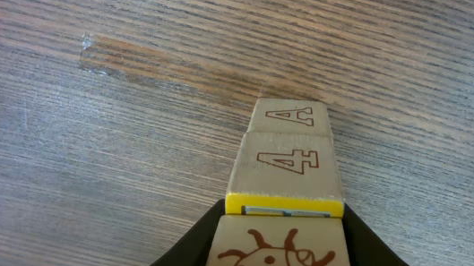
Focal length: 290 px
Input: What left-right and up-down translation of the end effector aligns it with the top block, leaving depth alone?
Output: 5 mm right, then 22 mm up
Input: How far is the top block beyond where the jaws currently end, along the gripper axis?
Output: 26 mm
